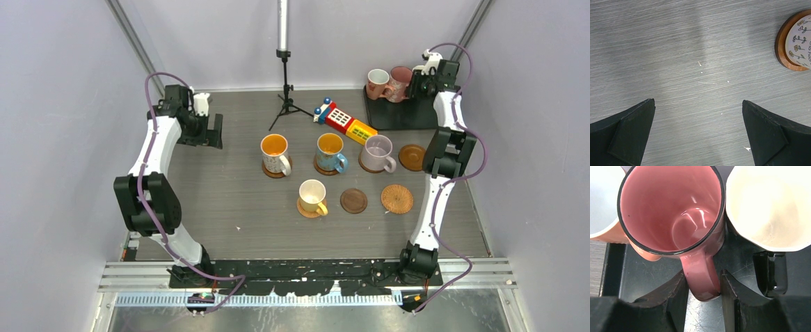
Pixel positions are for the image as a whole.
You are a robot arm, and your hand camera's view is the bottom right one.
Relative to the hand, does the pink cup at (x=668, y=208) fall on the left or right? left
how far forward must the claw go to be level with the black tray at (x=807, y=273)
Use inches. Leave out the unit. 1.2
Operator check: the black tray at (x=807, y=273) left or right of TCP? right
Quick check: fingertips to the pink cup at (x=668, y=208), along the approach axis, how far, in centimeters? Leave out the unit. 6.0
